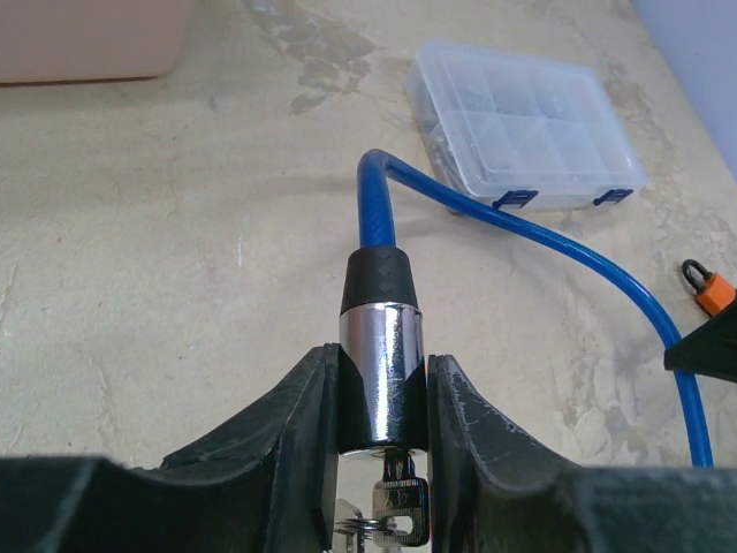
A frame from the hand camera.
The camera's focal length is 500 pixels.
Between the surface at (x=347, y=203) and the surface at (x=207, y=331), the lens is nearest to the surface at (x=207, y=331).
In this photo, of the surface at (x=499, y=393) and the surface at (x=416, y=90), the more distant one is the surface at (x=416, y=90).
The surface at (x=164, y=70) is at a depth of 31 centimetres.
